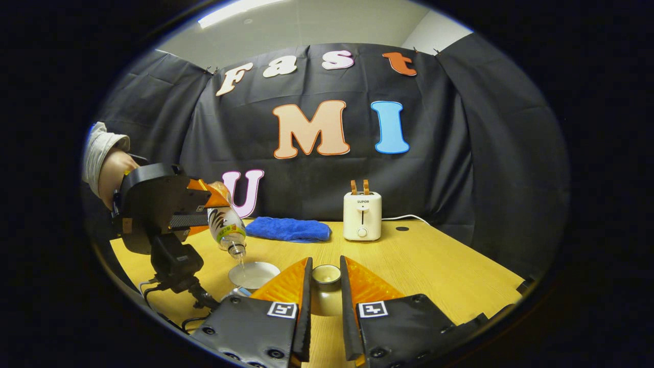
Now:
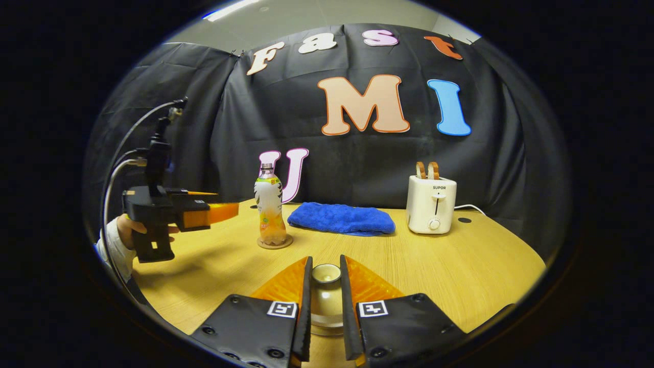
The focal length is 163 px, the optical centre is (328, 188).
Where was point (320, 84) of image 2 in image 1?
[274, 111]
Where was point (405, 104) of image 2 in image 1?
[347, 128]
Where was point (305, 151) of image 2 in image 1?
[261, 172]
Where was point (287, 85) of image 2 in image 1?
[248, 110]
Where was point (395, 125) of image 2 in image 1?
[337, 148]
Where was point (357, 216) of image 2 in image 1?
[299, 227]
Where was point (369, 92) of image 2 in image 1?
[315, 118]
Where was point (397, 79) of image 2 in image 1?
[343, 104]
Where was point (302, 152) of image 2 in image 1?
[259, 172]
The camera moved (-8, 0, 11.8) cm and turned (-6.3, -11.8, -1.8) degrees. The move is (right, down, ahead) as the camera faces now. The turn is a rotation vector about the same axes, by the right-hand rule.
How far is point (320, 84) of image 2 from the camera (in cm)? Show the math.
Match in image 1: (274, 111)
Lens distortion: too large to triangulate
Depth by eye ≈ 69.1 cm
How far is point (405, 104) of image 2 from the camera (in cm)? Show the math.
Match in image 1: (347, 128)
Lens distortion: too large to triangulate
Depth by eye ≈ 57.7 cm
